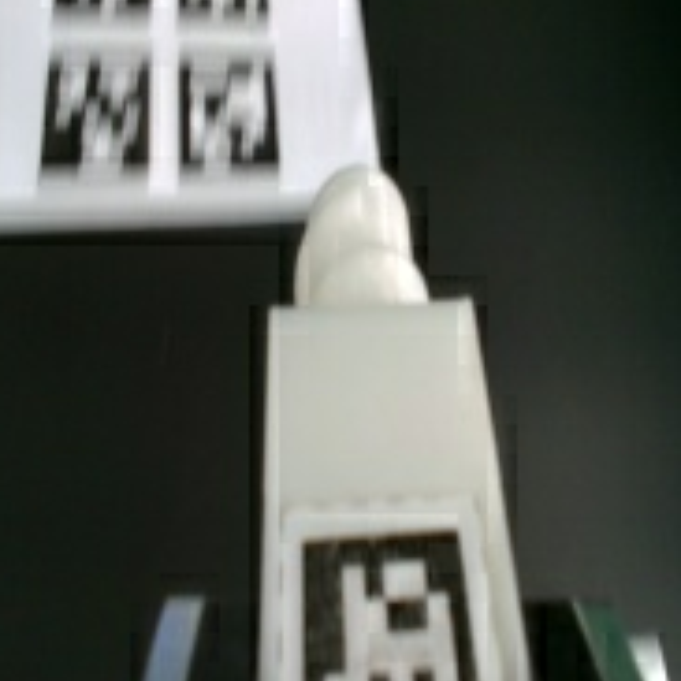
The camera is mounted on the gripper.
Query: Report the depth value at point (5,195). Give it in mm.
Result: Roughly 261 millimetres
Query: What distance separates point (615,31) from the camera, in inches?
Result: Roughly 14.1 inches
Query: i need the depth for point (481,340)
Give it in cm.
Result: Roughly 27.4 centimetres
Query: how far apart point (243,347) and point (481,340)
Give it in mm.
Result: Roughly 110 millimetres
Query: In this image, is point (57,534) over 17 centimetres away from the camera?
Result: Yes
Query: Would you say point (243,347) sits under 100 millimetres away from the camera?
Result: No
